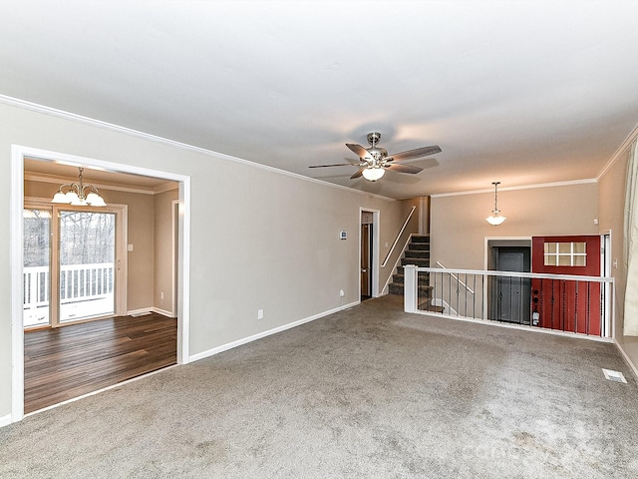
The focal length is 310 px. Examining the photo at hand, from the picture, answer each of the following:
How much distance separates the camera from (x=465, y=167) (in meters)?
4.46

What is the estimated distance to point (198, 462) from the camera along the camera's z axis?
2004 mm

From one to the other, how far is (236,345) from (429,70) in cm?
378

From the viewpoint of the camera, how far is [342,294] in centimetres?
620

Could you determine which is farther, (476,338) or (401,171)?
(476,338)

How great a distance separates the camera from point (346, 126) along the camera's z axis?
2.91 metres

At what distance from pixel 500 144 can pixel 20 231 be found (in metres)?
4.66

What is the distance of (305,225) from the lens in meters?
5.27

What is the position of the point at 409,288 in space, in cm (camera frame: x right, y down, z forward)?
(174, 95, 588)

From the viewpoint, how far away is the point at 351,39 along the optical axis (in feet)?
5.43

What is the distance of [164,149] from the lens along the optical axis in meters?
3.41

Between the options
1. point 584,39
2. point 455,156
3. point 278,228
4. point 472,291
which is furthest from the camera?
point 472,291

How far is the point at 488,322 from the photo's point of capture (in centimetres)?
507

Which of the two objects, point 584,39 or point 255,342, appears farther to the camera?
point 255,342

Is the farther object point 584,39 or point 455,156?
point 455,156

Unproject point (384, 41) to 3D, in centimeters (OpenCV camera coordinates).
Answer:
(36, -108, 167)

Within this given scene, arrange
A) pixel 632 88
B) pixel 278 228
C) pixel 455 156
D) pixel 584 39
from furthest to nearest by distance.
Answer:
pixel 278 228 > pixel 455 156 > pixel 632 88 > pixel 584 39

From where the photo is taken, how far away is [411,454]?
2.07 meters

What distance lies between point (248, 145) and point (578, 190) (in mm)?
5877

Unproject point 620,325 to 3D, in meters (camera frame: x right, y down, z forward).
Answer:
(3.72, 1.06, 3.76)

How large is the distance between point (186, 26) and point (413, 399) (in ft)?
10.5

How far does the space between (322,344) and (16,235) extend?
3.37 m

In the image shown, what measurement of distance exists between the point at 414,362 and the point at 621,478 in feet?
6.11
